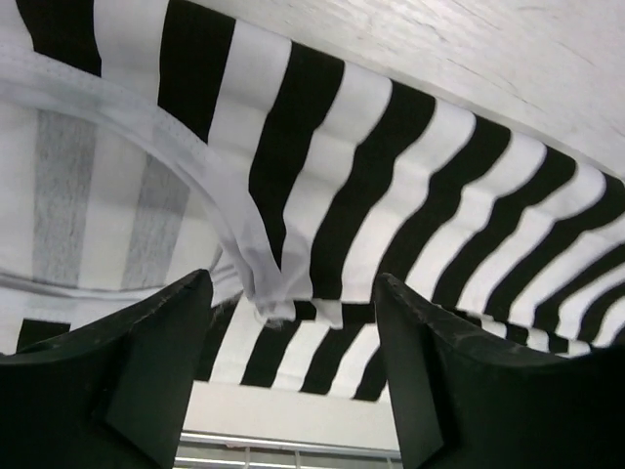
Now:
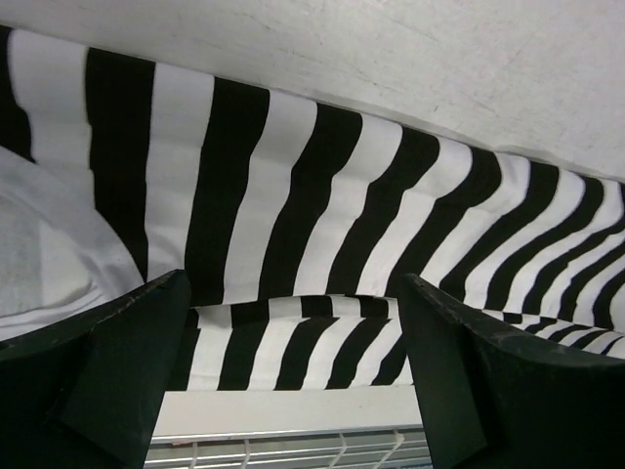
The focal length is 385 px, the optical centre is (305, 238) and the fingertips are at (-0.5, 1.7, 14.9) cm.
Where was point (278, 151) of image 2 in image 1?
[425, 156]
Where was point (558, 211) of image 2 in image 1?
out of view
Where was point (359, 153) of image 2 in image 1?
[499, 168]
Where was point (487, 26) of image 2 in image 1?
out of view
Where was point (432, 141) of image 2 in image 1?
[569, 162]
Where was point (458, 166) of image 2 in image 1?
[589, 189]
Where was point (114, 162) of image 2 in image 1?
[278, 149]
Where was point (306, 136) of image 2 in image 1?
[456, 145]
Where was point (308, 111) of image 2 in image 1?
[461, 121]
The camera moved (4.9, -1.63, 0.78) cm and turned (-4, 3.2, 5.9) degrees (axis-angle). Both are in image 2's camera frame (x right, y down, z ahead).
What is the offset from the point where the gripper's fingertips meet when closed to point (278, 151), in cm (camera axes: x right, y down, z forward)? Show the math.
In image 1: (425, 156)
Lens distortion: small
Without the rotation = (425, 156) rotated by (4, -3.2, -5.9) degrees = (393, 118)
Parallax in x = 393 - 278 = 115 px
Pixels from centre = 393 - 305 = 88 px
Depth = (focal length * move right - pixels from centre * move ahead) / parallax = (385 * 4.9 - 88 * 0.78) / 115 = (1886.5 - 68.64) / 115 = 1817.86 / 115 = 15.8 cm
Right of the camera = (x - centre x) * depth / focal length = (278 - 305) * 15.8 / 385 = -1.1 cm
Down from the camera = (y - centre y) * depth / focal length = (151 - 238) * 15.8 / 385 = -3.6 cm
Offset = (right, down, depth) - fingertips = (-1.1, -3.6, 15.8) - (-0.5, 1.7, 14.9) = (-0.6, -5.3, 0.9) cm
Would closing now pinch that exact spot? no
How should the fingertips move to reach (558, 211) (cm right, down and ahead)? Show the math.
In image 1: out of view, so can't triangulate
Depth by eye ≈ 21.1 cm
Right of the camera ≈ 14.1 cm
Down from the camera ≈ -1.5 cm
Offset = (right, down, depth) - fingertips = (14.1, -1.5, 21.1) - (-0.5, 1.7, 14.9) = (14.6, -3.2, 6.2) cm
Would closing now pinch that exact spot? no
